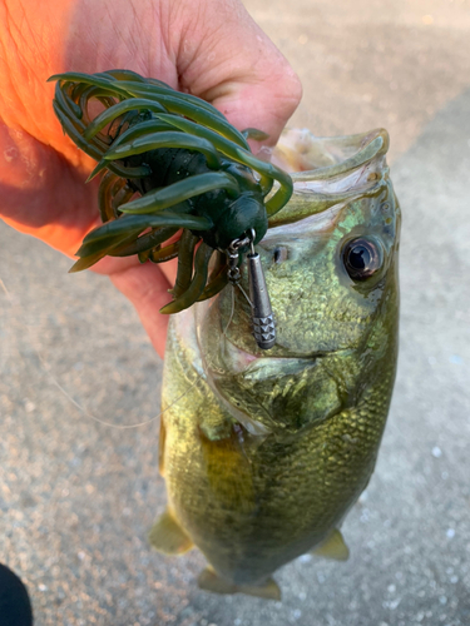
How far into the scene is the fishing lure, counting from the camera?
Somewhere near 19.0 centimeters.

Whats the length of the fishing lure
I'd guess 9.5 centimeters.

